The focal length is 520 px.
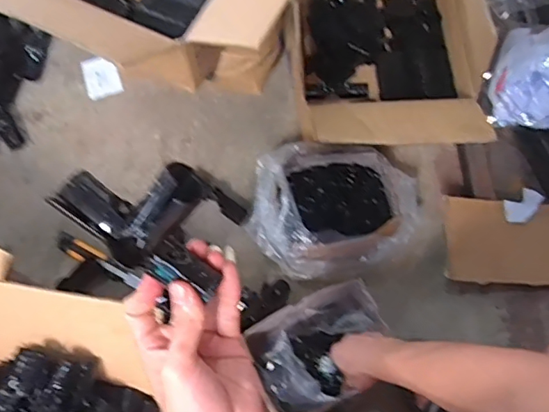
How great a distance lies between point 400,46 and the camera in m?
0.998

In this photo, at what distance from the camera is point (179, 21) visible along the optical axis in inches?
37.75

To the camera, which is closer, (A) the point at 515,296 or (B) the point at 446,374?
(B) the point at 446,374

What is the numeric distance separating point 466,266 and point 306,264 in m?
0.251

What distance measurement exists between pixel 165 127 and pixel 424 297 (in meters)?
0.580

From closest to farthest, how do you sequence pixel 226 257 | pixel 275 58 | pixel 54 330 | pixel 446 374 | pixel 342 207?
1. pixel 226 257
2. pixel 446 374
3. pixel 54 330
4. pixel 342 207
5. pixel 275 58

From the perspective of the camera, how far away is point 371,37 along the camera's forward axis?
1.021 m

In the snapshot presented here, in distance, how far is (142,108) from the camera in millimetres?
1063

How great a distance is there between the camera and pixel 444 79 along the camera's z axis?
0.965m

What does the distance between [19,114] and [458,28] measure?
0.847 meters

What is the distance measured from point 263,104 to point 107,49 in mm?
388

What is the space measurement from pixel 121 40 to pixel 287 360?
0.517 m

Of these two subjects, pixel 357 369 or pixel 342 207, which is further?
pixel 342 207

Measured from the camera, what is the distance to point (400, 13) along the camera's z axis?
40.30 inches

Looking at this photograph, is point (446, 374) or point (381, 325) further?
point (381, 325)

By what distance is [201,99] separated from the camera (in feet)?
3.456

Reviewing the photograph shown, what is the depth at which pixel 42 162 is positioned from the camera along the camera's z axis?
100.9cm

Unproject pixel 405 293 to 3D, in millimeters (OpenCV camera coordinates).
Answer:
(219, 147, 866)

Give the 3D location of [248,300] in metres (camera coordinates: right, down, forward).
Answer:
(-0.038, 0.142, 0.774)

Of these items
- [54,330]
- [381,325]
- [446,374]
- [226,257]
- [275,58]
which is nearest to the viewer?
[226,257]

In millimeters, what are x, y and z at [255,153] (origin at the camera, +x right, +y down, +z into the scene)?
(-36, -98, 999)

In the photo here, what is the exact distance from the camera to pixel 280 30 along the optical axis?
101.6cm

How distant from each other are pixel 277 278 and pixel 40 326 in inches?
14.88
